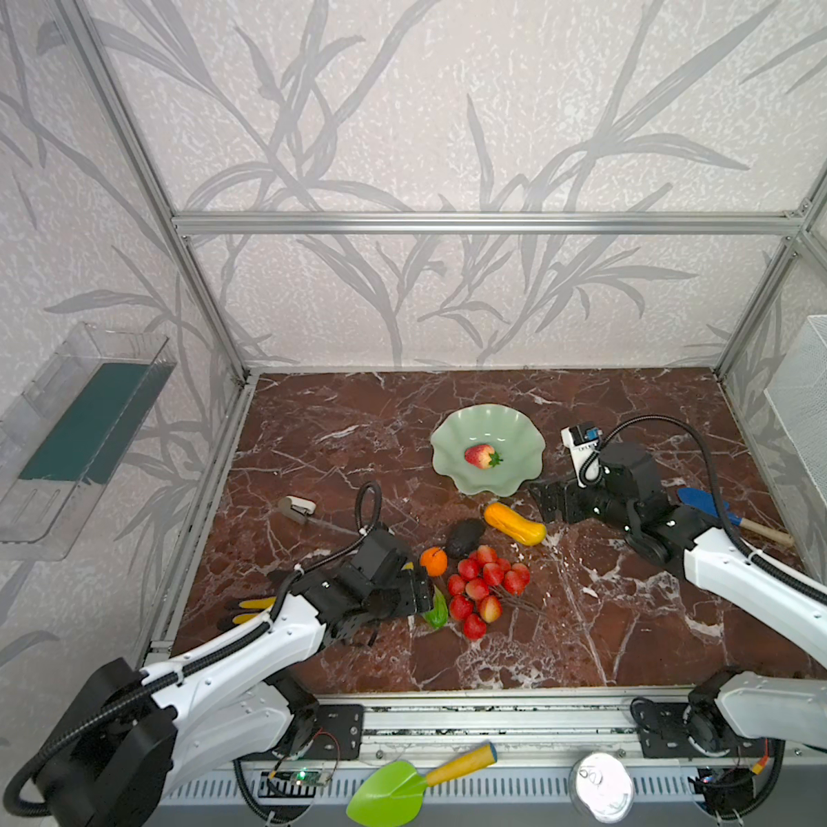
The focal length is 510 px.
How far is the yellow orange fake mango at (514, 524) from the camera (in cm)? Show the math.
Physical size: about 11.9 cm
Edges: (484, 511), (543, 538)
Size in the image = sqrt((543 - 484)^2 + (538 - 511)^2) = 65 px
Depth = focal length * physical size / size in the image = 510 * 11.9 / 65 = 93.4 cm
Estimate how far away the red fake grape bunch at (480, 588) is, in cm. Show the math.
Physical size: about 13.3 cm
Edges: (454, 618), (507, 557)
Size in the image = sqrt((507 - 454)^2 + (618 - 557)^2) = 81 px
Depth = focal length * physical size / size in the image = 510 * 13.3 / 81 = 83.7 cm
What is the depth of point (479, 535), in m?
0.949
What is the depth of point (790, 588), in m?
0.497
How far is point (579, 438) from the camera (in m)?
0.736
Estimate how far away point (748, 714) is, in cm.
60.9
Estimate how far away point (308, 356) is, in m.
1.251
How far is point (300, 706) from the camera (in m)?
0.641
